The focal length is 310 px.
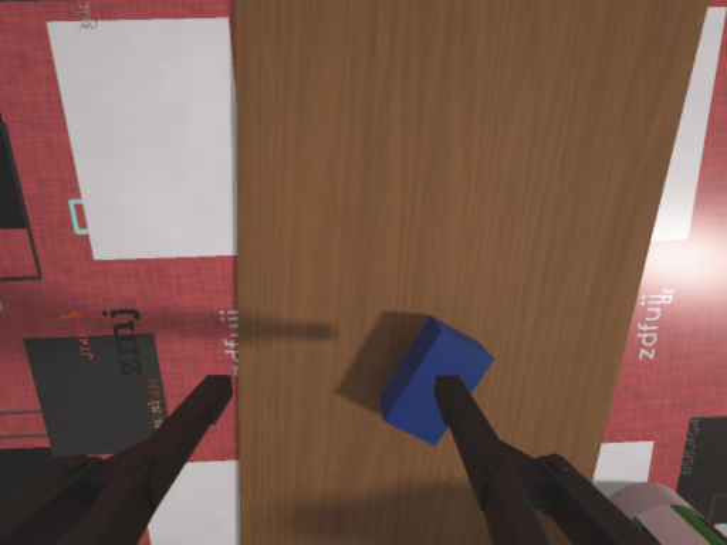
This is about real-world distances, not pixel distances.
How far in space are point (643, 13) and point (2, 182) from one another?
308 millimetres

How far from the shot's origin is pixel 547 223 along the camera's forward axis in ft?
0.509

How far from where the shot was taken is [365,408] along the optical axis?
172 mm

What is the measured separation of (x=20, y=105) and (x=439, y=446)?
271mm

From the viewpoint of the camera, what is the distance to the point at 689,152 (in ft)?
0.502

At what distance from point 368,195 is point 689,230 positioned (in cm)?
16.8

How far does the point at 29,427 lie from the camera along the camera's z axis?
6.80 inches

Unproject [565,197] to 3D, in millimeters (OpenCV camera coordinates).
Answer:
(100, -37, 153)

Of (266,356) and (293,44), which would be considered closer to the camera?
(293,44)

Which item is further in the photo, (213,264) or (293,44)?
(213,264)

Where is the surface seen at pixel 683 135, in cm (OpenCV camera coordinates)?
(15.7, -6.7, 15.1)

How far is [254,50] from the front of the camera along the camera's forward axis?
137mm

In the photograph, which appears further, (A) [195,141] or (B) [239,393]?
(B) [239,393]

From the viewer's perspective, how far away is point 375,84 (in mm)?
141

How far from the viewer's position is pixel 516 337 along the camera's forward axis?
16.6 cm

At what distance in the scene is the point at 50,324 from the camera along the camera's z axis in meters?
0.162

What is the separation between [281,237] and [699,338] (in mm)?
235
